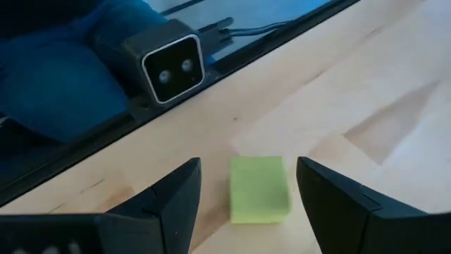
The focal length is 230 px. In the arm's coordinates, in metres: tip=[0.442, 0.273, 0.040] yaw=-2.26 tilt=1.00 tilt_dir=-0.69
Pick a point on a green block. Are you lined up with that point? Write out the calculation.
Green block: at (261, 204)
Going straight down, the gripper lands at: (248, 181)
Offset right in the picture ≈ 0.006 m
Offset up in the picture ≈ -0.012 m
Picture right, in the arm's axes = (cos(yaw), sin(yaw)) = (cos(-2.26), sin(-2.26)) = (-0.636, -0.772)
Picture up, in the arm's axes = (-sin(yaw), cos(yaw)) = (0.772, -0.636)
Move = offset right × picture right + offset up × picture up = 0.006 × (-0.636, -0.772) + (-0.012) × (0.772, -0.636) = (-0.013, 0.003) m
New position = tip + move = (0.442, 0.273) + (-0.013, 0.003) = (0.429, 0.276) m
Length of the move = √((-0.013)² + 0.003²) = 0.013 m
Lined up (within 0.02 m)? 0.013 < 0.02, so yes
